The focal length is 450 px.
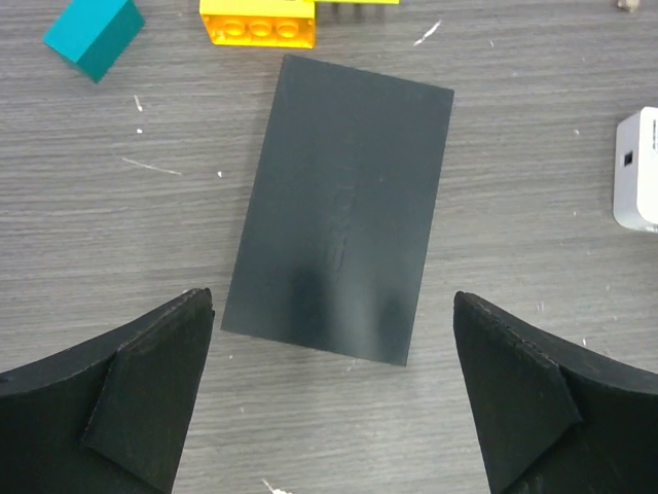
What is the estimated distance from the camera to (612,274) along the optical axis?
26.5 cm

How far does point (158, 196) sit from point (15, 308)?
10.2 centimetres

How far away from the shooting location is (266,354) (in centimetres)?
25.4

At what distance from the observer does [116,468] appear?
8.7 centimetres

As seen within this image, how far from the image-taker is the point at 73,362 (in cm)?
8.6

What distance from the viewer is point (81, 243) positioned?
26.0cm

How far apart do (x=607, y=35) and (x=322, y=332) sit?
267 millimetres

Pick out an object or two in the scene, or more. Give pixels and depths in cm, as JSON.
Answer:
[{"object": "teal block", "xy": [95, 33], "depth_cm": 25.1}, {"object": "black plate", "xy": [341, 207], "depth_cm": 24.1}]

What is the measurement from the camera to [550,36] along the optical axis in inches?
11.20

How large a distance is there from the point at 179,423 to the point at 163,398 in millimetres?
15

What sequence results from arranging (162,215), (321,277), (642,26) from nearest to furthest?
(321,277) < (162,215) < (642,26)

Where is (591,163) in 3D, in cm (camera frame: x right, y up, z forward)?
(16.5, 5.3, 27.4)

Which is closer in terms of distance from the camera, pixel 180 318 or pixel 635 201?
pixel 180 318

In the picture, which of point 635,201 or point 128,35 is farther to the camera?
point 128,35

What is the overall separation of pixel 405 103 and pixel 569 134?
0.11 meters

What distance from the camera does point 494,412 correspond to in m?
0.11

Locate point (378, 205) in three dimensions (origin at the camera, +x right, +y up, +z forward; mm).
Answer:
(27, 23, 242)

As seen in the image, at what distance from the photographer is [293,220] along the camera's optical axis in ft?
0.79
